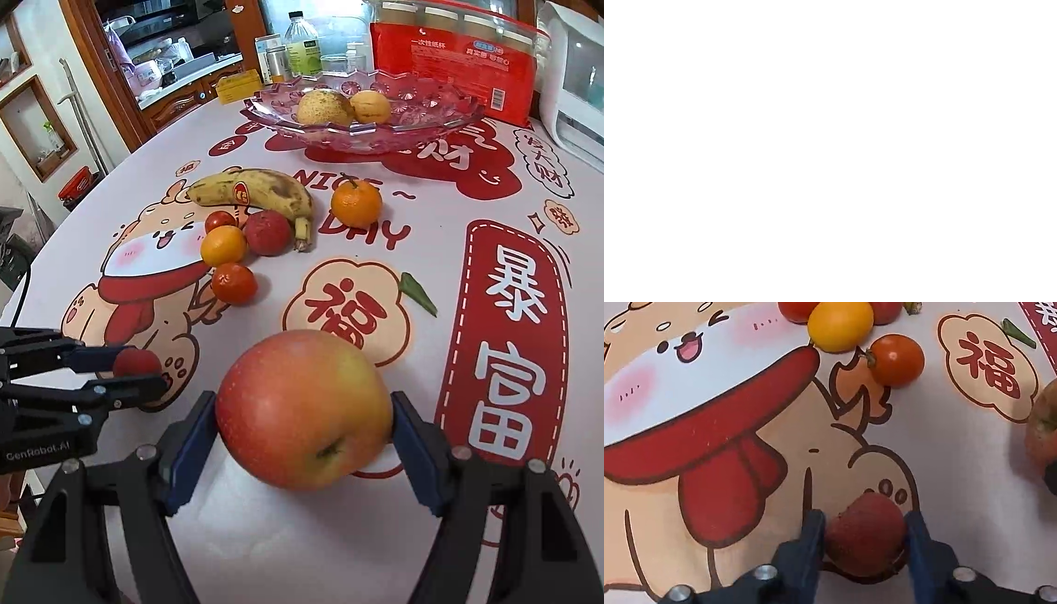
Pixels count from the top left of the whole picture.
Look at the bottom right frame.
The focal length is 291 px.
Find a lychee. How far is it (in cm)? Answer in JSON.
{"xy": [865, 535], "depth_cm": 10.2}
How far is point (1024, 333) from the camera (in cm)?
19.5
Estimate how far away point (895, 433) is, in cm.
14.6
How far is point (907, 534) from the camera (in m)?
0.11
